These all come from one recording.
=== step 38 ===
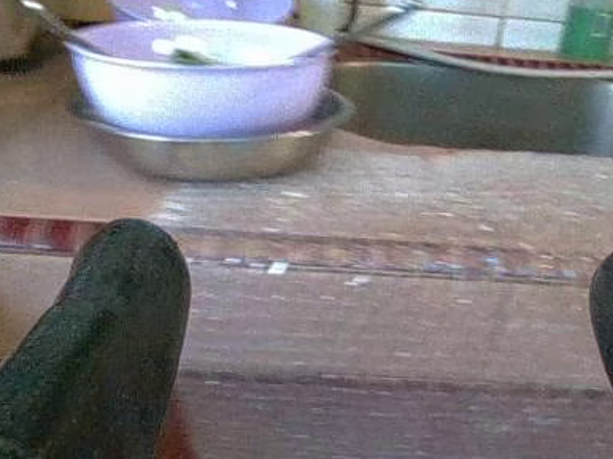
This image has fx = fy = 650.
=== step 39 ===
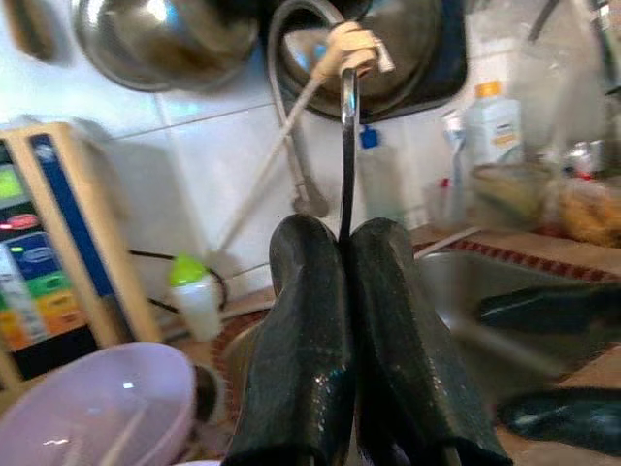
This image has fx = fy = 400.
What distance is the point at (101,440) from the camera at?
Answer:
11.8 inches
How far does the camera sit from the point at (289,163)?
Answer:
24.2 inches
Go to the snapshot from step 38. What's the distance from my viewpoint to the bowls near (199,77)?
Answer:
12.6 inches
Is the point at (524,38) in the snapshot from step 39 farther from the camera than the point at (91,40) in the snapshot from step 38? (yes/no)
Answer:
yes
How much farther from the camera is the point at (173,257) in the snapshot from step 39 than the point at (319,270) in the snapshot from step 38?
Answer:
10.0 inches
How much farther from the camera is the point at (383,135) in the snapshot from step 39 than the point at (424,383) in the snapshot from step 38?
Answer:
14.0 inches
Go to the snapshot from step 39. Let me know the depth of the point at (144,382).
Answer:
13.6 inches
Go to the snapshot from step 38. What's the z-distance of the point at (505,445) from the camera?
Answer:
14.3 inches
